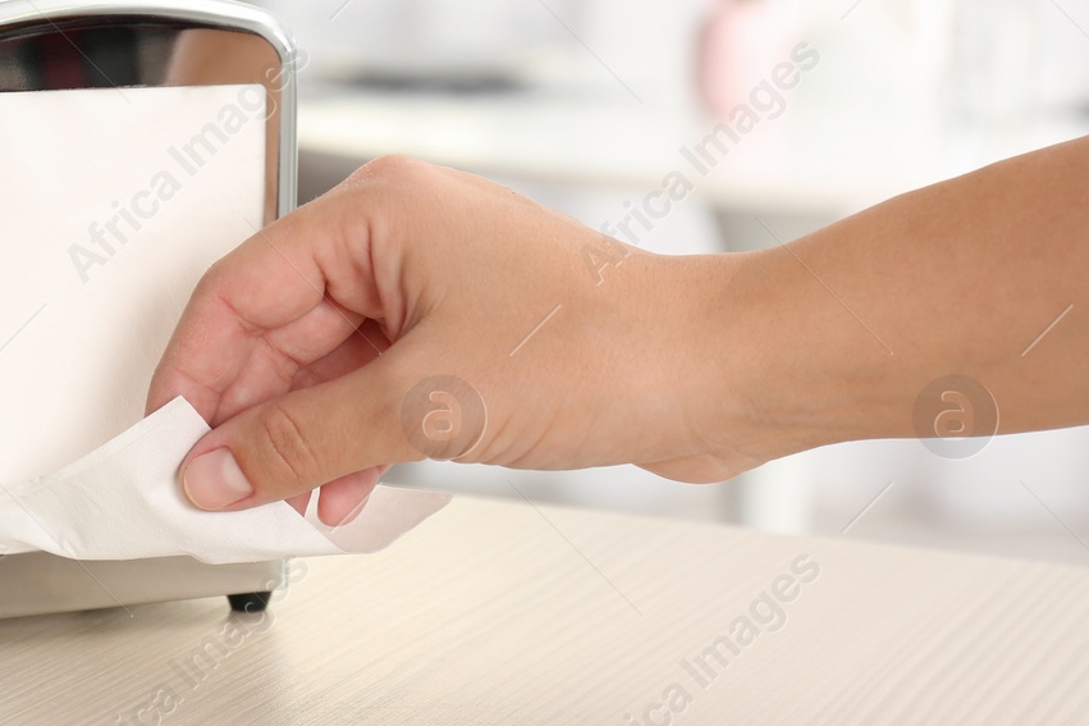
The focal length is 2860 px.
[request] Find the real distance, not the image one, between the white paper napkin at (160, 514) and the paper tissue being pulled at (113, 328). Answer in metres. Number only.
[reply] 0.045
